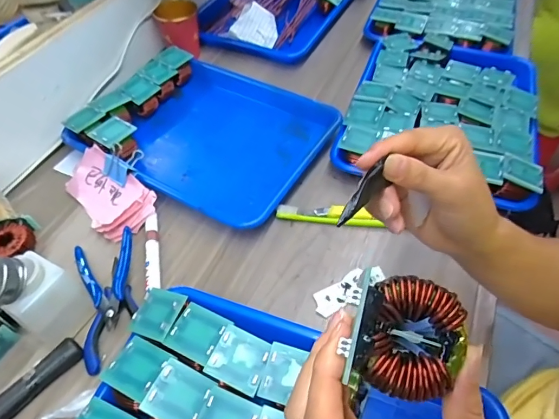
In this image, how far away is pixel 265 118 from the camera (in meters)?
0.629

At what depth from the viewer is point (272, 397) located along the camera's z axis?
1.094 ft

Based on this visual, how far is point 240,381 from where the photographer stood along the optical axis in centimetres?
33.9

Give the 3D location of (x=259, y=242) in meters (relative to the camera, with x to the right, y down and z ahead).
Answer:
(-0.023, 0.039, 0.485)

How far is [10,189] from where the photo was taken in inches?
22.00

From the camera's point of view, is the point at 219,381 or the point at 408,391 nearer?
the point at 408,391

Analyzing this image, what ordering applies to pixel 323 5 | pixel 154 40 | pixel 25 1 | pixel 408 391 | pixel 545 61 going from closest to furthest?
pixel 408 391 → pixel 25 1 → pixel 154 40 → pixel 323 5 → pixel 545 61

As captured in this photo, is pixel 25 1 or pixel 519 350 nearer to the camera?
pixel 519 350

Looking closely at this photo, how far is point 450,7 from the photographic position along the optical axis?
2.476 feet

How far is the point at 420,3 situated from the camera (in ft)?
2.508

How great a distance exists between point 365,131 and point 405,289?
15.38 inches

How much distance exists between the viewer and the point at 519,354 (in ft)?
1.576

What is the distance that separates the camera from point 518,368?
47.6cm

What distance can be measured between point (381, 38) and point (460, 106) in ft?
0.704

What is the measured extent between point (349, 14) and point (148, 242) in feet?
1.921

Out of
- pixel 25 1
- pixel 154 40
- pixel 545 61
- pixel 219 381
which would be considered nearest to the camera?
pixel 219 381

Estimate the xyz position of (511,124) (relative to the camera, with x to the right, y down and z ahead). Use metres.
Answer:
(0.300, -0.110, 0.536)

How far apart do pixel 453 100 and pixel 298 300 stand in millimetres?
364

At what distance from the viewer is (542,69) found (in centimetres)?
104.0

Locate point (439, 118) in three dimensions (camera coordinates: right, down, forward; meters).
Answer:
(0.212, -0.121, 0.548)

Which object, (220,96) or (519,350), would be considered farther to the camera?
(220,96)

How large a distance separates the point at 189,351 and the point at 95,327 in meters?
0.116

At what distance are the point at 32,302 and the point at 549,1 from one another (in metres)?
1.366
